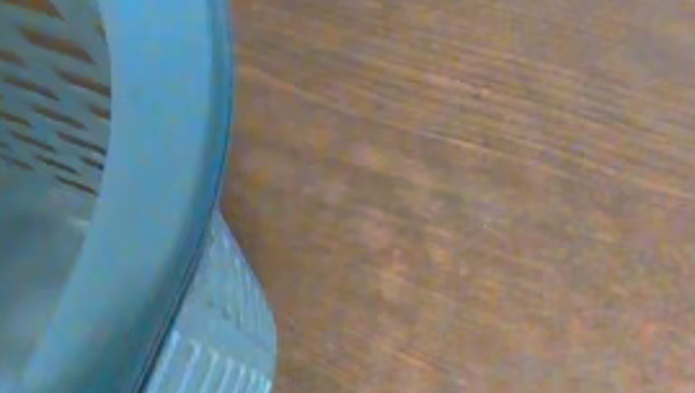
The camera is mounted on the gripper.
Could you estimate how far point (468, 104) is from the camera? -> 41.5cm.
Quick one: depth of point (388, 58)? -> 43.0cm.
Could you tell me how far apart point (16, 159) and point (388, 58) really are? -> 19.1cm.
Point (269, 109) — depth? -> 43.1cm.
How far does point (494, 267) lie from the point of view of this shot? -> 39.1cm.
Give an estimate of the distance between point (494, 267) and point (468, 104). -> 8.1cm.
